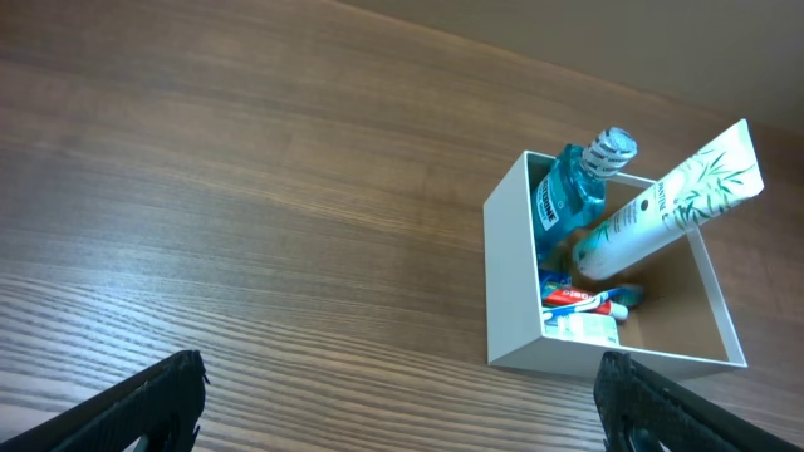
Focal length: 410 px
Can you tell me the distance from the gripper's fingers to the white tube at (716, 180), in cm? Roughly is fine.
31 cm
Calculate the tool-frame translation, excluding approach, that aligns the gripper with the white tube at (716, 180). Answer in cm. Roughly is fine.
23 cm right, 3 cm down
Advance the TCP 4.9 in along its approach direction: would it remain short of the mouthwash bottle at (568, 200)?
yes
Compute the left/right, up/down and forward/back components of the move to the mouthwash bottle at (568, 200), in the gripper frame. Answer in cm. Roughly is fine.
15 cm right, 6 cm down, 26 cm forward
